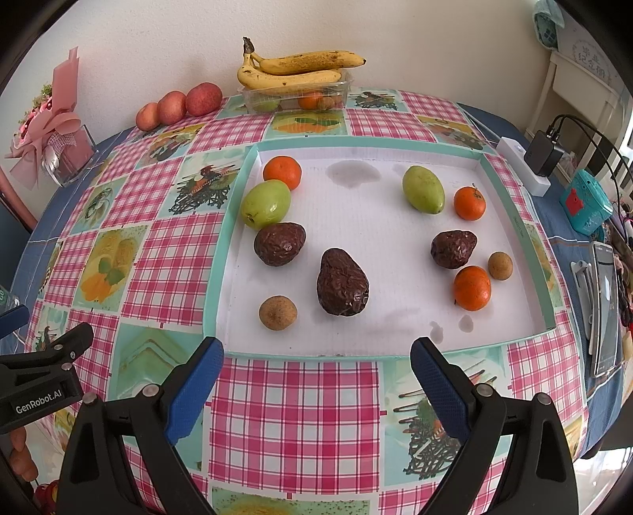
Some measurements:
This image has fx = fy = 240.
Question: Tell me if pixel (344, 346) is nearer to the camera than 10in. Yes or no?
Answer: yes

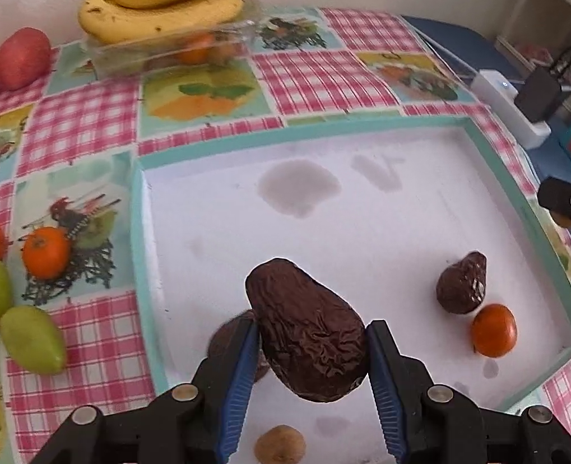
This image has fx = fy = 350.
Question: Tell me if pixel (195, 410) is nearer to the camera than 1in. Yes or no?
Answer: no

